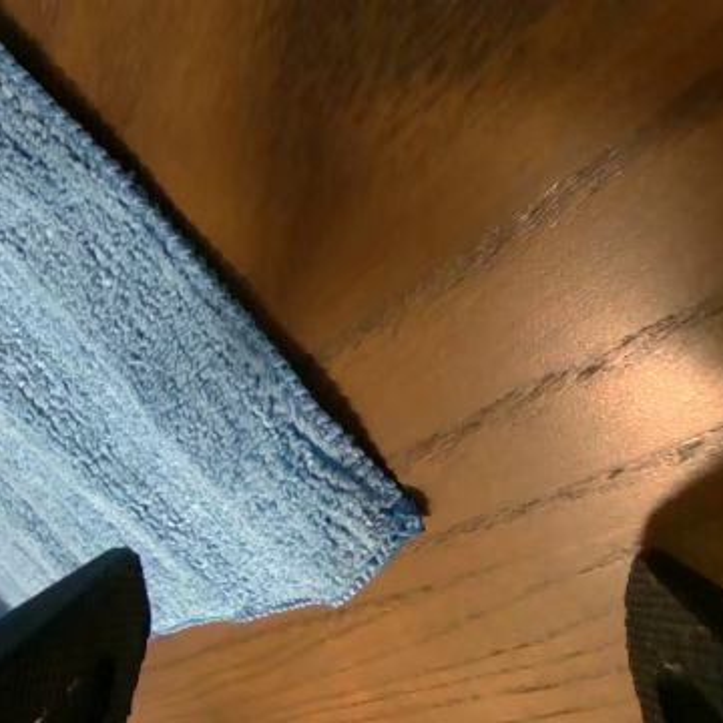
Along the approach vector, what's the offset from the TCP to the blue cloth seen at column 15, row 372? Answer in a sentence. In the pointing direction, the distance still to close between the jaws and the blue cloth is 6.8 centimeters.
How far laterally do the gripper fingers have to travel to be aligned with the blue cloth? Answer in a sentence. In the left-right direction, the blue cloth is displaced from the claw by 8.7 centimeters to the left.
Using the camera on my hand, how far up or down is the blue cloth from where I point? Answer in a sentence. In the end effector frame, the vertical misalignment between the approach axis and the blue cloth is 0.4 centimeters up.
